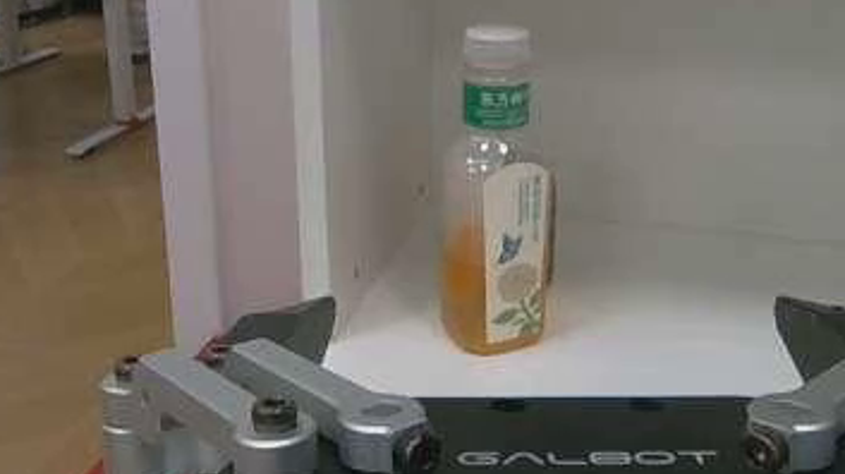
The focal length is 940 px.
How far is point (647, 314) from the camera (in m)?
0.654
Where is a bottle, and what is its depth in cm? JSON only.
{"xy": [496, 187], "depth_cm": 56.0}
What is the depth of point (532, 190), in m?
0.571
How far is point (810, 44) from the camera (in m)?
0.726
